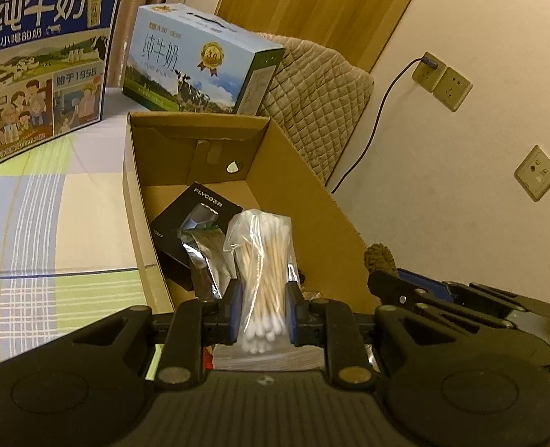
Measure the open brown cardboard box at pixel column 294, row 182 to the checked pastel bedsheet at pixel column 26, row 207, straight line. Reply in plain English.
Around 38.5 cm.
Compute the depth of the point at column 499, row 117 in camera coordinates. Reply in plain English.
Looks like 53.4 cm.
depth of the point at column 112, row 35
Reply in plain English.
I'd say 37.8 cm.
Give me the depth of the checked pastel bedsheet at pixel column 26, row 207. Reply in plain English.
Roughly 32.5 cm from the viewpoint.
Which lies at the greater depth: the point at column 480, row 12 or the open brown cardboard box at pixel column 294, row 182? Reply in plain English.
The point at column 480, row 12 sits farther back.
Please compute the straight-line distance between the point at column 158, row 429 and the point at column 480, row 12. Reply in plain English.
Close to 89.5 cm.
